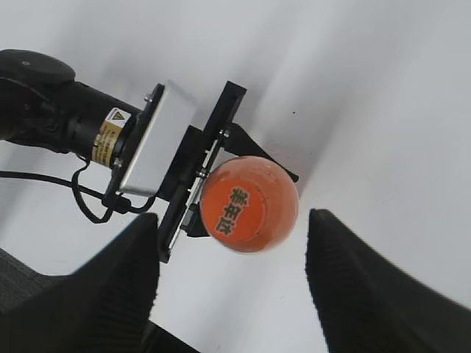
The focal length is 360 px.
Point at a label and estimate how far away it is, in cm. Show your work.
Position in the image: (116, 118)
Opposite edges: (98, 162), (120, 109)
Apparent span = sqrt((120 - 98)^2 + (162 - 109)^2) = 57 px
Actual span: about 4.7 cm
Distance from the camera = focal length * actual span / apparent span = 360 * 4.7 / 57 = 29.7 cm
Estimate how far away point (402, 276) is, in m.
0.081
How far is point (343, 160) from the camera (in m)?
0.388
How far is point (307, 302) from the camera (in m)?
0.386
